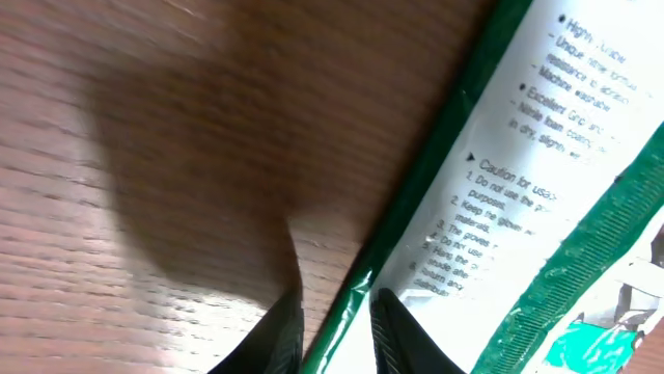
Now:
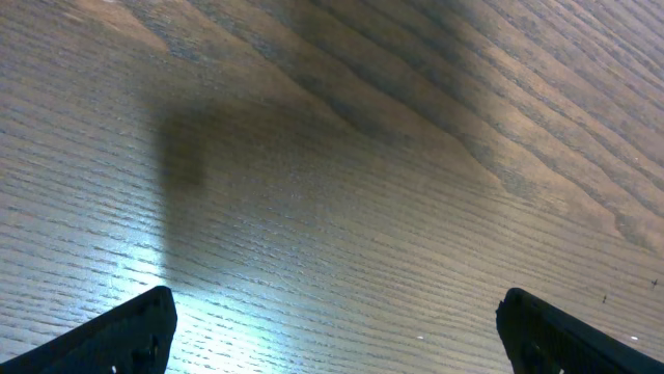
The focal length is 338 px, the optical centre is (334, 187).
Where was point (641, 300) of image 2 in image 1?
out of view
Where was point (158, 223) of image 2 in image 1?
[61, 79]
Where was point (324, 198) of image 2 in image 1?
[397, 43]
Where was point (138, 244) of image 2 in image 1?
[26, 122]
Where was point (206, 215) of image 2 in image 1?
[164, 65]
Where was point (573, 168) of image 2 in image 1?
out of view
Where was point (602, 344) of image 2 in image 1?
on the gripper
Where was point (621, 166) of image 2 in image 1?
out of view
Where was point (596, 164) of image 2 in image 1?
out of view
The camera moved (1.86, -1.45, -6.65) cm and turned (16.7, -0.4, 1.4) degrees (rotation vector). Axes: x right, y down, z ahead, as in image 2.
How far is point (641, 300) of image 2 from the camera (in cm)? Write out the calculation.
Match in image 1: out of view, so can't triangulate
Depth by eye ≈ 20.0 cm
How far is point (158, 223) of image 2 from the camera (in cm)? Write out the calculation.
Match in image 1: (61, 79)
Lens distortion: small
Without the rotation = (61, 79) rotated by (-16.7, 0.4, -1.4) degrees = (76, 188)
Parallax in x = 76 - 158 = -82 px
Pixels from centre = 76 - 334 = -258 px
Depth = (focal length · move right - pixels from centre · move ahead) / parallax = (338 · 1.86 - (-258) · (-6.65)) / (-82) = (628.68 - 1715.7) / (-82) = -1087.02 / (-82) = 13.3 cm
